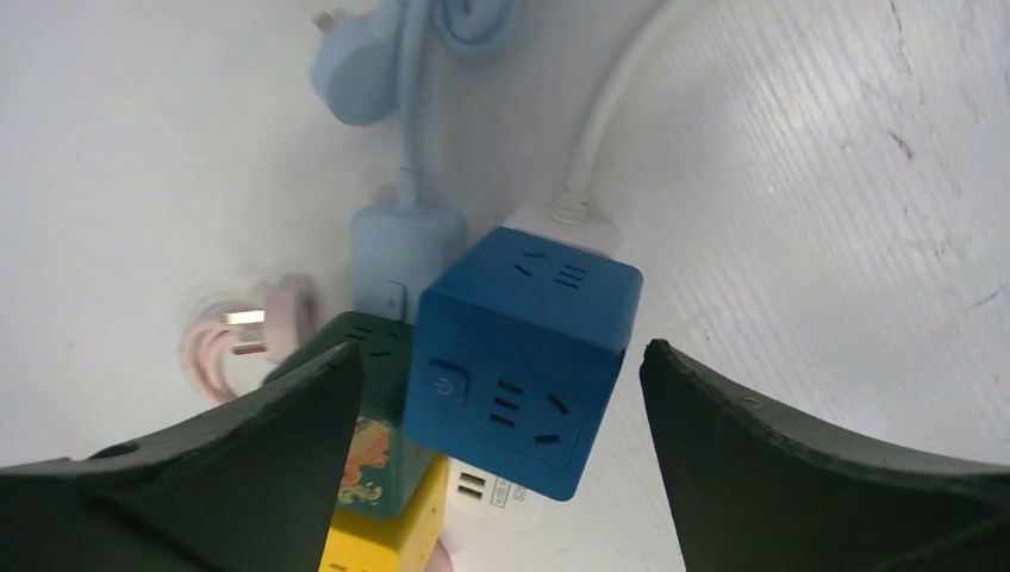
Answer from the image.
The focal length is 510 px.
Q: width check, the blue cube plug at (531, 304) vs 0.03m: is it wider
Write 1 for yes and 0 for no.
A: 1
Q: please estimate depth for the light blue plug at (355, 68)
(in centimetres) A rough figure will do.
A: approximately 19cm
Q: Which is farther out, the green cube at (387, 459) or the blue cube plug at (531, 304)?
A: the green cube
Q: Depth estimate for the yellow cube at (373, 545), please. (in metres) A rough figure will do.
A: approximately 0.20m
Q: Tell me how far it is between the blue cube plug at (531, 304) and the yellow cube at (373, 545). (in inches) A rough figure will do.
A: approximately 5in
